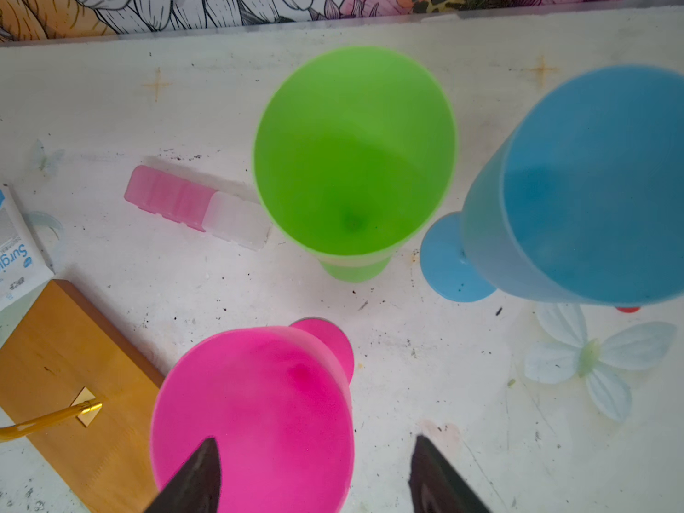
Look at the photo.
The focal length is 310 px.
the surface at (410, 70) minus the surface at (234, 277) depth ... -158 millimetres
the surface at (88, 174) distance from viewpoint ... 310 millimetres
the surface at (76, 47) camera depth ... 330 millimetres
